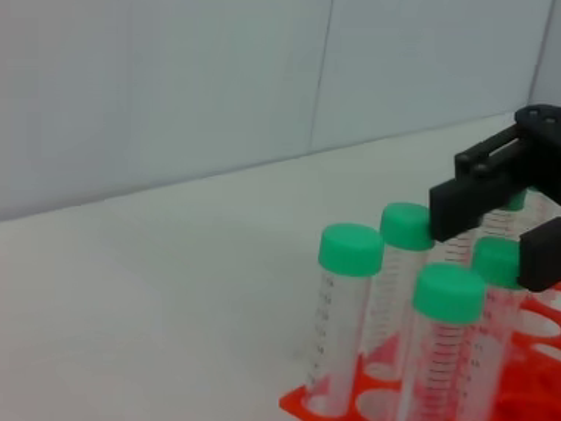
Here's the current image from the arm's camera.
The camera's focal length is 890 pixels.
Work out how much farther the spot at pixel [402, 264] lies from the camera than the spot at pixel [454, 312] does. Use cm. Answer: Approx. 5.0 cm.
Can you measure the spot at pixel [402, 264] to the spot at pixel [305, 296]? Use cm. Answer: Approx. 19.4 cm.
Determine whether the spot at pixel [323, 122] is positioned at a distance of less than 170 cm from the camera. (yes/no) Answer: Yes.
